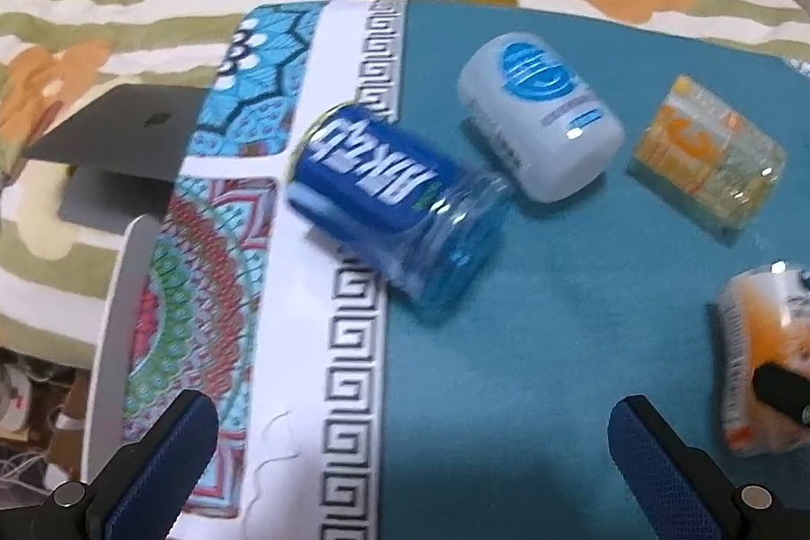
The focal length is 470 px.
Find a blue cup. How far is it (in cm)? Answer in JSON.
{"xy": [395, 211], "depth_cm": 17.9}
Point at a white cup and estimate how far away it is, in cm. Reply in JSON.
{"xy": [539, 128], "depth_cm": 20.1}
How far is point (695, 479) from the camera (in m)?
0.072
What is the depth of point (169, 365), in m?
0.204
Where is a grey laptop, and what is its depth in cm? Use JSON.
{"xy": [124, 139], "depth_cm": 41.1}
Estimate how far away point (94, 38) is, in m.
0.594
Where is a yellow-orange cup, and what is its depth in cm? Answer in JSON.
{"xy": [709, 159], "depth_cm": 20.3}
